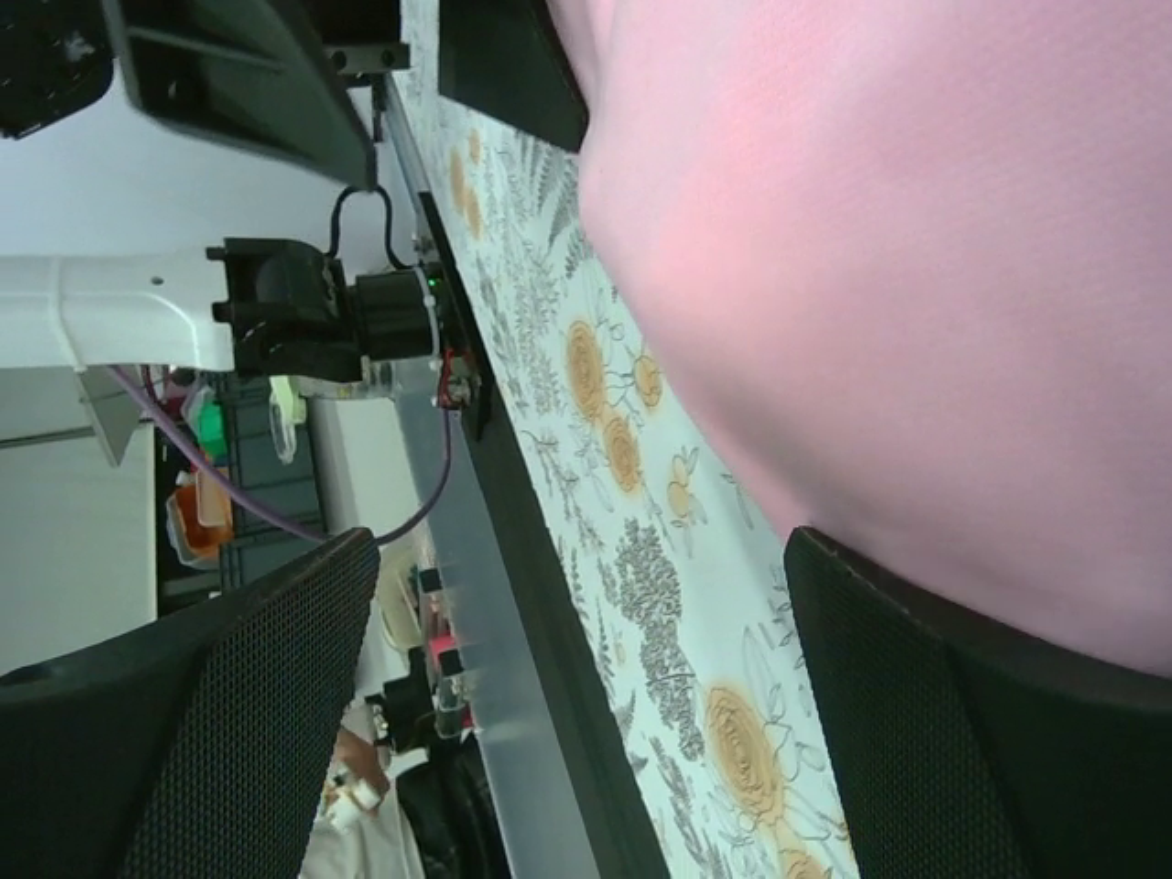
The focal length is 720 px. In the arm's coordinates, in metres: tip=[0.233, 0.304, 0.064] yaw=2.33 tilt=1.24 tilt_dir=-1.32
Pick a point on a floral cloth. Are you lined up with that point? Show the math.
Floral cloth: pixel (669, 553)
Going straight down, the gripper lands at: (760, 504)
Offset right in the image ≈ -0.060 m
Offset up in the image ≈ -0.050 m
Image right, in the arm's axes = (cos(yaw), sin(yaw)) = (cos(2.33), sin(2.33)) = (-0.688, 0.725)
Image up, in the arm's axes = (-sin(yaw), cos(yaw)) = (-0.725, -0.688)
Move = offset right × image right + offset up × image up = -0.060 × (-0.688, 0.725) + (-0.050) × (-0.725, -0.688) = (0.078, -0.009) m
New position = tip + move = (0.233, 0.304) + (0.078, -0.009) = (0.311, 0.295) m
Distance to move = √(0.078² + (-0.009)²) = 0.079 m
Lined up (within 0.02 m)? 0.079 ≥ 0.02, so no
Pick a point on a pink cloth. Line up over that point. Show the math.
Pink cloth: pixel (876, 220)
Going straight down, the gripper lands at: (760, 504)
Offset right in the image ≈ 0.039 m
Offset up in the image ≈ 0.065 m
Image right, in the arm's axes = (cos(yaw), sin(yaw)) = (cos(2.33), sin(2.33)) = (-0.688, 0.725)
Image up, in the arm's axes = (-sin(yaw), cos(yaw)) = (-0.725, -0.688)
Move = offset right × image right + offset up × image up = 0.039 × (-0.688, 0.725) + 0.065 × (-0.725, -0.688) = (-0.074, -0.016) m
New position = tip + move = (0.233, 0.304) + (-0.074, -0.016) = (0.159, 0.288) m
Distance to move = √((-0.074)² + (-0.016)²) = 0.076 m
Lined up already (within 0.02 m)? 0.076 ≥ 0.02, so no
